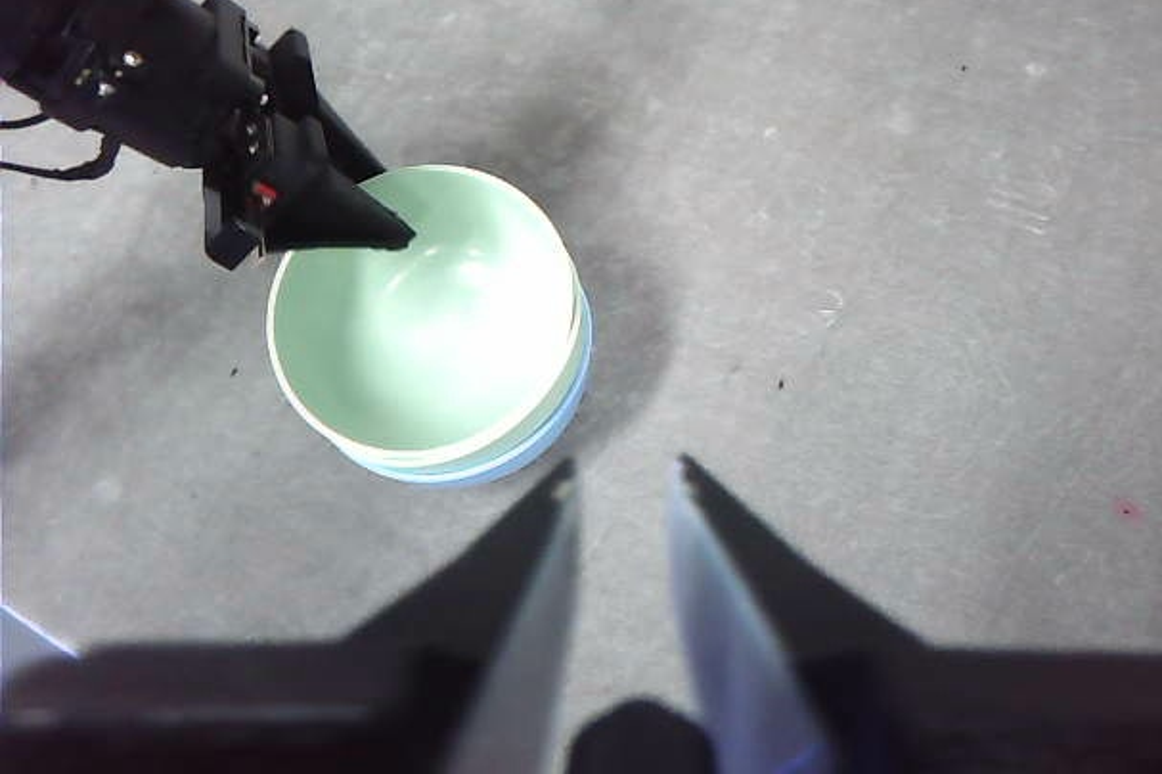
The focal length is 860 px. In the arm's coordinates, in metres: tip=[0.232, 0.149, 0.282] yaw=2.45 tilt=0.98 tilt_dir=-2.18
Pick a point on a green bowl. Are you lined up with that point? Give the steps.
Green bowl: at (414, 353)
Spot straight below the gripper: (691, 749)
Offset right in the image ~ -0.130 m
Offset up in the image ~ 0.171 m
Image right, in the arm's axes = (cos(yaw), sin(yaw)) = (cos(2.45), sin(2.45)) = (-0.770, 0.638)
Image up, in the arm's axes = (-sin(yaw), cos(yaw)) = (-0.638, -0.770)
Move = offset right * image right + offset up * image up = -0.130 * (-0.770, 0.638) + 0.171 * (-0.638, -0.770) = (-0.009, -0.215) m
New position = tip + move = (0.232, 0.149) + (-0.009, -0.215) = (0.223, -0.066) m
Distance to move = sqrt((-0.009)**2 + (-0.215)**2) = 0.215 m
Lined up (within 0.02 m)? 0.215 >= 0.02, so no
